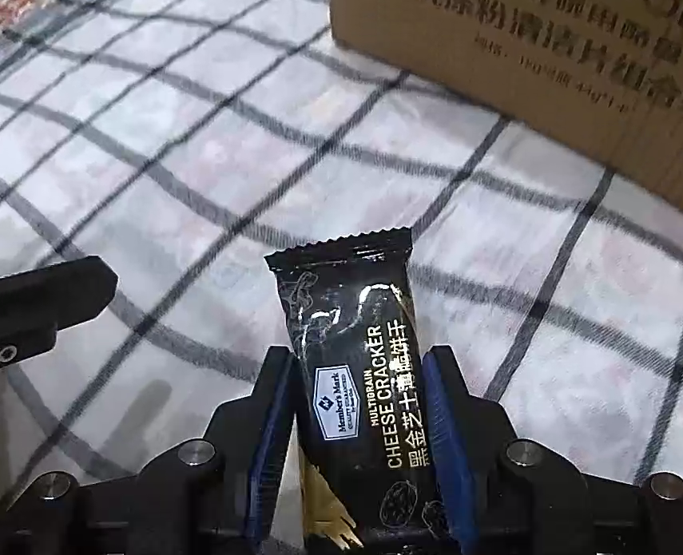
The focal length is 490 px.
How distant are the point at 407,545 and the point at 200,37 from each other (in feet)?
0.916

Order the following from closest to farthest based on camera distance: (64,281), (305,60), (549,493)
(549,493)
(64,281)
(305,60)

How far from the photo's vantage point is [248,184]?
0.201 metres

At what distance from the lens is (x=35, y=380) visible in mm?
161

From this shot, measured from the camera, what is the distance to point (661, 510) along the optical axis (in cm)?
6.4

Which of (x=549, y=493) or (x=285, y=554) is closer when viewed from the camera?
(x=549, y=493)

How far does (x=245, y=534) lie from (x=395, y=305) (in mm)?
73

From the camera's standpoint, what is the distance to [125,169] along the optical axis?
211 millimetres

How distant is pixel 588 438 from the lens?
0.465 ft

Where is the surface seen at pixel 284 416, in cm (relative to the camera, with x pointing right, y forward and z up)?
(-1.2, 10.5, -3.1)

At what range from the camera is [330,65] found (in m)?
0.240

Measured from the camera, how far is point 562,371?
0.506ft

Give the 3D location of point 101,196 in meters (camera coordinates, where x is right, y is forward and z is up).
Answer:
(-0.110, 0.204, 0.034)

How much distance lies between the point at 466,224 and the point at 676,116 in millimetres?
96

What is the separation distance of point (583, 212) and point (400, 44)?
11.7cm

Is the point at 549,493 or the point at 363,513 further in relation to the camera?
the point at 363,513

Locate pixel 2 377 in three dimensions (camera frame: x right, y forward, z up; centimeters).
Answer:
(-13.6, 16.1, -4.4)

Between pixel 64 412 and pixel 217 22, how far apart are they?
0.784ft

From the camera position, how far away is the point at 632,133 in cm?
17.2

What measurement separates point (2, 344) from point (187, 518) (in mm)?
57

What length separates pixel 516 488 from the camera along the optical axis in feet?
0.248

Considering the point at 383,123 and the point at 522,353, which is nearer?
the point at 522,353

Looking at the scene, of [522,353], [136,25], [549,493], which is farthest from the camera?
[136,25]
